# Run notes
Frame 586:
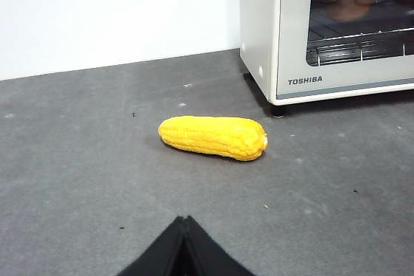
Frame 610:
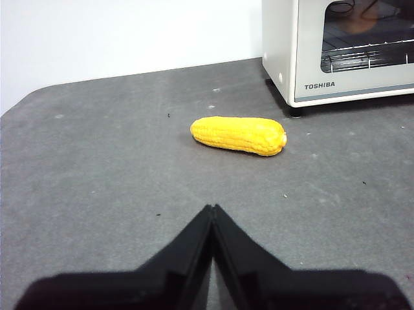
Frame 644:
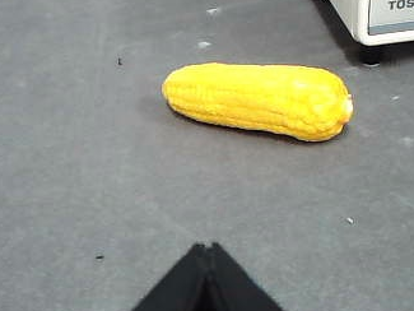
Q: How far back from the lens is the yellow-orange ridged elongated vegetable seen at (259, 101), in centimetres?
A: 36.6 centimetres
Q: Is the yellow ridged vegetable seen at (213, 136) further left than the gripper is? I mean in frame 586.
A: no
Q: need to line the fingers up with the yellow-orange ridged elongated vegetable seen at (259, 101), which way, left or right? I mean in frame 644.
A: right
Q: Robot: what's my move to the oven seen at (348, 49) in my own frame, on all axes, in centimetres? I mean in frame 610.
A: 17.4 centimetres to the right, 6.6 centimetres up and 29.7 centimetres forward
